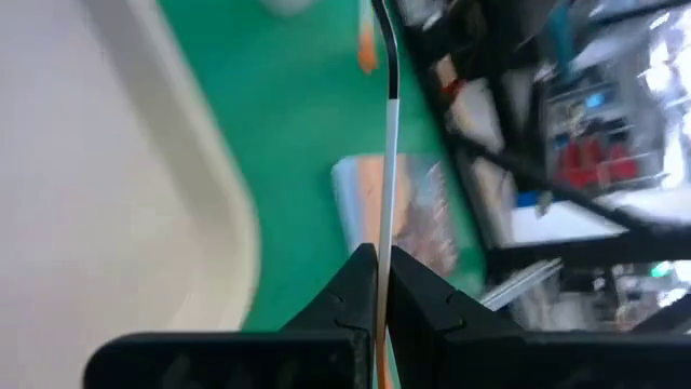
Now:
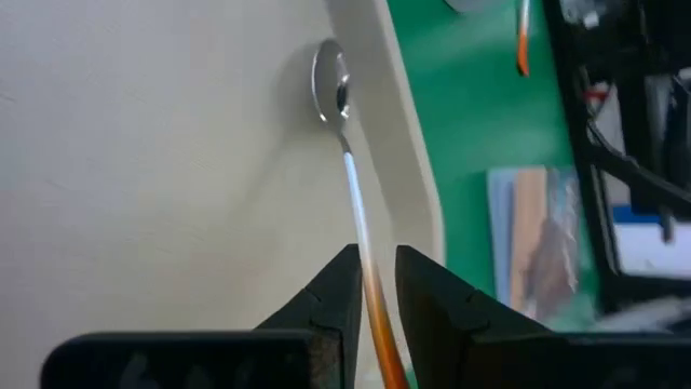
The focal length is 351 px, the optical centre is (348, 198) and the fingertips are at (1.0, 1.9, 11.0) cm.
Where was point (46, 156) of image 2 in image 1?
out of view
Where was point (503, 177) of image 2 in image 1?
[352, 165]
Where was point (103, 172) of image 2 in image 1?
out of view
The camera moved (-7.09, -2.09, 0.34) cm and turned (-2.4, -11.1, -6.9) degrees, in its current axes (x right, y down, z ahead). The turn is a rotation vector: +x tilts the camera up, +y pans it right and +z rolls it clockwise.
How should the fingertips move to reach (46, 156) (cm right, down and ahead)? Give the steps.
Match in image 1: out of view, so can't triangulate
Depth by eye ≈ 9.4 cm
Right of the camera ≈ -8.2 cm
Down from the camera ≈ -1.2 cm
From the fingertips = (right, down, depth) - fingertips = (-8.2, -1.2, 9.4) - (1.0, 1.9, 11.0) = (-9.2, -3.1, -1.6) cm
If I closed now, would that point be between the fingertips? no
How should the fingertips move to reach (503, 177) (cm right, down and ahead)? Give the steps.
Match in image 1: (352, 165)
Lens distortion: small
Without the rotation = (352, 165) rotated by (2.4, 11.1, 6.9) degrees = (426, 154)
Parallax in x = 426 - 503 = -77 px
Pixels from centre = 426 - 348 = 78 px
Depth = (focal length · move right - pixels from centre · move ahead) / parallax = (351 · (-7.09) - 78 · 0.34) / (-77) = (-2488.59 - 26.52) / (-77) = -2515.11 / (-77) = 32.7 cm
Right of the camera ≈ 14.6 cm
Down from the camera ≈ -2.0 cm
From the fingertips = (right, down, depth) - fingertips = (14.6, -2.0, 32.7) - (1.0, 1.9, 11.0) = (13.6, -3.9, 21.7) cm
If I closed now, would that point be between the fingertips? no
